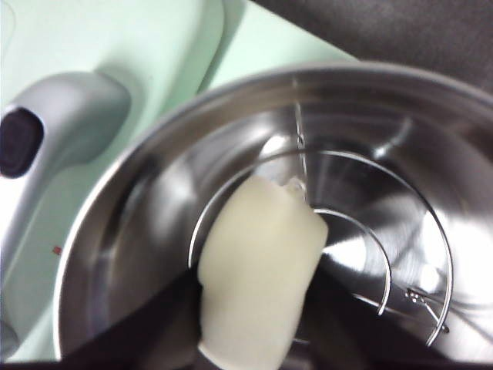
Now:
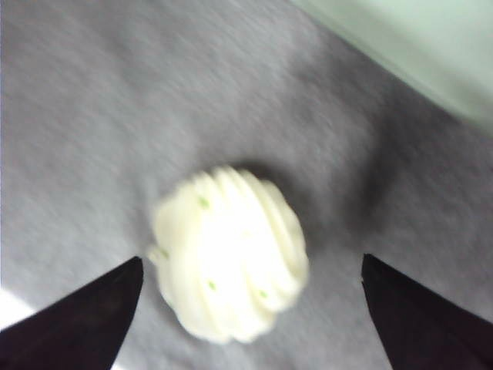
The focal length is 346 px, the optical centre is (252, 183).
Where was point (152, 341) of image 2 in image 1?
out of view
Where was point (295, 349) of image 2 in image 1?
out of view
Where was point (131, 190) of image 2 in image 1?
out of view
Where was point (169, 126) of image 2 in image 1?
out of view
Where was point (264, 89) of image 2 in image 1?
out of view
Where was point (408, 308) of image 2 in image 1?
on the gripper
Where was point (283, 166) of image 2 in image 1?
out of view
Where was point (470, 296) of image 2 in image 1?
out of view
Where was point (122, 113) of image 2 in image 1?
out of view
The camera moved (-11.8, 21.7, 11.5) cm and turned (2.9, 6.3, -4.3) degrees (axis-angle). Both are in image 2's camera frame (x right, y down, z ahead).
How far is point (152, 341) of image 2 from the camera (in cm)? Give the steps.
Match in image 1: out of view, so can't triangulate
Depth: about 14.0 cm
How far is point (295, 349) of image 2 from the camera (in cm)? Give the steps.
Match in image 1: out of view, so can't triangulate
Depth: about 13.9 cm
